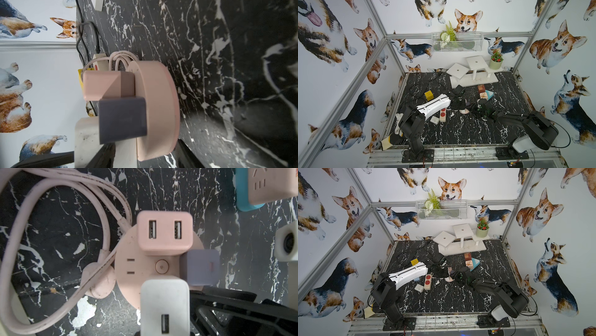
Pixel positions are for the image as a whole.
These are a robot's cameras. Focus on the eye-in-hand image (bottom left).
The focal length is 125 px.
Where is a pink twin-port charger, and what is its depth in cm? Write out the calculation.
Location: (165, 234)
Edges: (137, 232), (192, 234)
Size in pixels = √((192 - 137)² + (234 - 232)²) = 55 px
Real size ≈ 4.1 cm
Depth = focal length × real size / size in pixels = 125 × 4.1 / 55 = 9.3 cm
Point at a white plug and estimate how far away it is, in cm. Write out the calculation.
Location: (165, 324)
Edges: (141, 322), (189, 322)
Size in pixels = 189 - 141 = 48 px
Real size ≈ 3.1 cm
Depth = focal length × real size / size in pixels = 125 × 3.1 / 48 = 8.1 cm
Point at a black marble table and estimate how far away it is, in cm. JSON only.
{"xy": [242, 245], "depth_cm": 22.5}
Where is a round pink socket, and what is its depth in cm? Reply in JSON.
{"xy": [130, 262], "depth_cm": 13.0}
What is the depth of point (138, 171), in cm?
14.6
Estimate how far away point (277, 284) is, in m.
0.284
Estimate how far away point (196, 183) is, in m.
0.174
